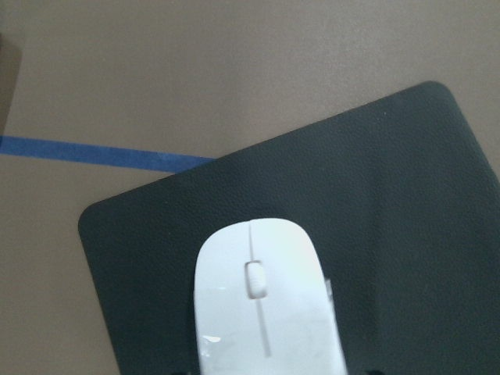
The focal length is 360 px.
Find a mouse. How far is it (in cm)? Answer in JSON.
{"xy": [264, 312], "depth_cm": 14.4}
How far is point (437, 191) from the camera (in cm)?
18.8
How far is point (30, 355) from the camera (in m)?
0.172
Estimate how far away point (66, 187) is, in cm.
18.7
